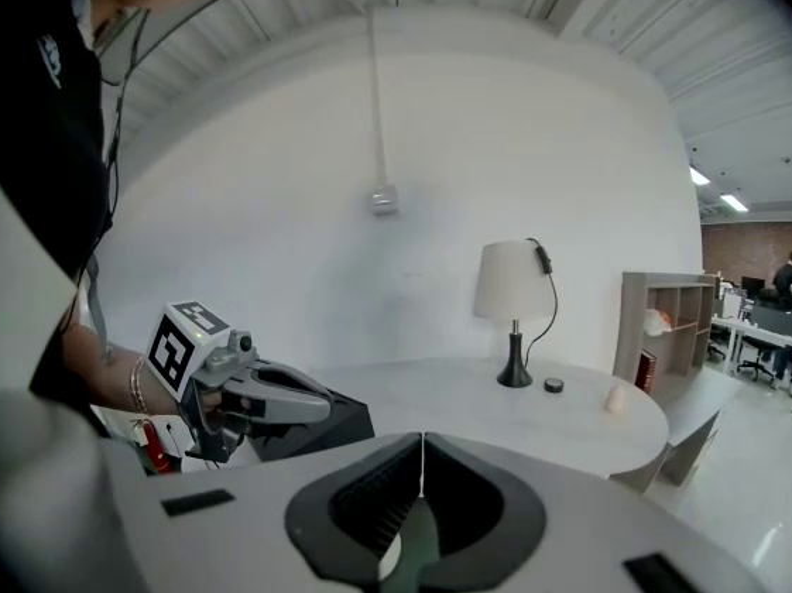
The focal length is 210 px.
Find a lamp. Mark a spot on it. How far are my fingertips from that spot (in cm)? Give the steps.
Where the fingertips would meet: pixel (412, 429), depth ≈ 10.7 cm
Lamp: pixel (511, 288), depth ≈ 42.2 cm
Forward = object depth − fingertip depth = 42.2 − 10.7 = 31.5 cm
Right of the fingertips ≈ 18.7 cm
Down from the fingertips ≈ -13.7 cm
Total distance = √(forward² + right² + down²) = √(31.5² + 18.7² + (-13.7)²) = 39.1 cm
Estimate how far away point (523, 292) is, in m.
0.414
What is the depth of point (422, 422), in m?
0.440
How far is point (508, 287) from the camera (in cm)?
42.5
